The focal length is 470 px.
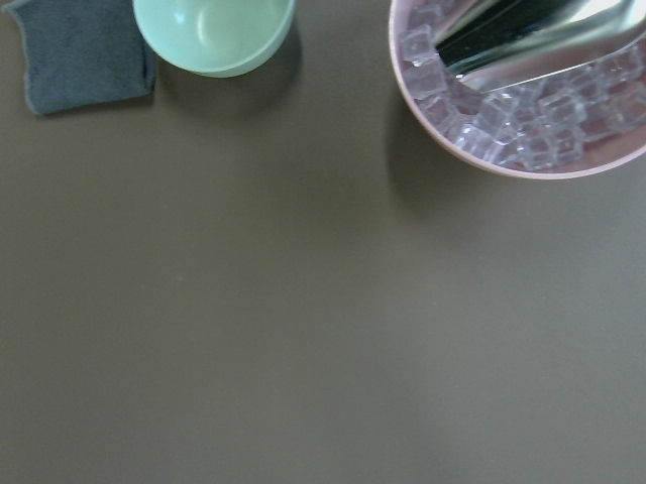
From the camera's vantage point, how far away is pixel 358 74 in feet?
1.338

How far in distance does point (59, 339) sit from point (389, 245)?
0.316 meters

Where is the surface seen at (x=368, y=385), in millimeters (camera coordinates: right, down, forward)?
(38, 122, 393)

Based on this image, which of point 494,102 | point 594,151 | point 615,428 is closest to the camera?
point 594,151

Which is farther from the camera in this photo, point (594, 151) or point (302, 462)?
point (302, 462)

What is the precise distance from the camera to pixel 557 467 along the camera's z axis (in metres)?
0.370

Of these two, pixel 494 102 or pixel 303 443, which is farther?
pixel 303 443

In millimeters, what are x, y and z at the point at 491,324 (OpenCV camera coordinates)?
(137, 69, 383)

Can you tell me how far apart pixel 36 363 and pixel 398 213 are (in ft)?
1.184

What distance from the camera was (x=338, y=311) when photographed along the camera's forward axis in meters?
0.400

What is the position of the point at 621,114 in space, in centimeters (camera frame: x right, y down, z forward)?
(20.1, -8.6, 31.5)

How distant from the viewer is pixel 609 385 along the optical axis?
369mm

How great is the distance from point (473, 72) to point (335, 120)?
0.414 feet

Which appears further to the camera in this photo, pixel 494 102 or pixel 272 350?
pixel 272 350

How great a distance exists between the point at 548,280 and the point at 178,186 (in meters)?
0.329

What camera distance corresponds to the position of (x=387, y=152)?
40.1 centimetres

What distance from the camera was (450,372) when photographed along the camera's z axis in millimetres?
385

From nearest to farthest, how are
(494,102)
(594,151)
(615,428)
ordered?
(594,151)
(494,102)
(615,428)

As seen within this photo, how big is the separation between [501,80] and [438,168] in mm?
89

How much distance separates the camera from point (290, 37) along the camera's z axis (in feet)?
1.369

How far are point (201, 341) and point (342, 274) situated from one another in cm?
13.9

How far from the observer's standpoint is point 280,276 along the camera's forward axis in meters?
0.408

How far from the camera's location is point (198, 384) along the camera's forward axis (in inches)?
16.25
